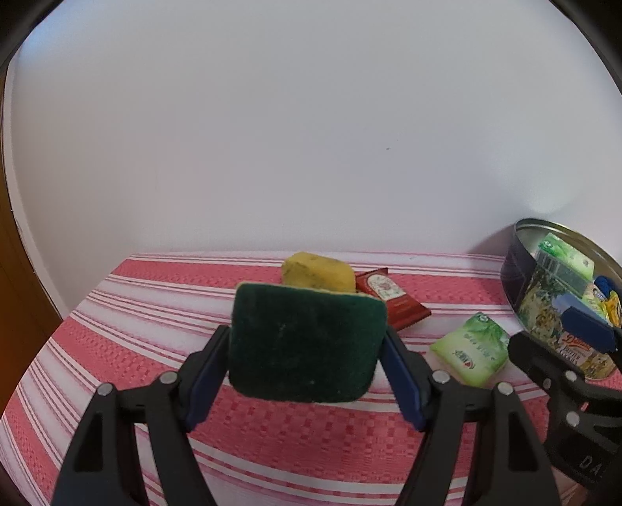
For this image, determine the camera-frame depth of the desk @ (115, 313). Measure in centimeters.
The depth is 24.5 centimeters.
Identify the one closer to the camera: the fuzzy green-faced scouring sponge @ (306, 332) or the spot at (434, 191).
The fuzzy green-faced scouring sponge @ (306, 332) is in front.
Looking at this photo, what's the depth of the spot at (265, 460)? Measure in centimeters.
Roughly 11.3 centimeters from the viewpoint.
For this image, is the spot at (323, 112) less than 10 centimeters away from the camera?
No.
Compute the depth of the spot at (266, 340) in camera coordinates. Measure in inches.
That's 3.6 inches.
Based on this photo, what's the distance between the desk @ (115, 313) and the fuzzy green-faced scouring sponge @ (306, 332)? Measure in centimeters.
Roughly 31.3 centimeters.
